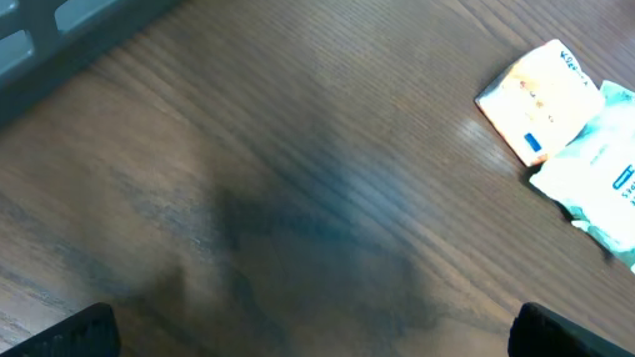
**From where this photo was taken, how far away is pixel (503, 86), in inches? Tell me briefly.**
The depth of pixel (503, 86) is 9.4 inches.

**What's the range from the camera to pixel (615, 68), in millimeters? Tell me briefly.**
The distance between the lens and pixel (615, 68) is 315 millimeters.

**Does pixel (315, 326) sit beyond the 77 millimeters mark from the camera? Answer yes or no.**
Yes.

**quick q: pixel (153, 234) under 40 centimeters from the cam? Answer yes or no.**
Yes.

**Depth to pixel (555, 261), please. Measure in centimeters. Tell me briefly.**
Looking through the camera, pixel (555, 261) is about 22.6 centimeters away.

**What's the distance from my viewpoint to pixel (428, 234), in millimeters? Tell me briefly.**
Along the camera's viewing axis, pixel (428, 234) is 202 millimeters out.

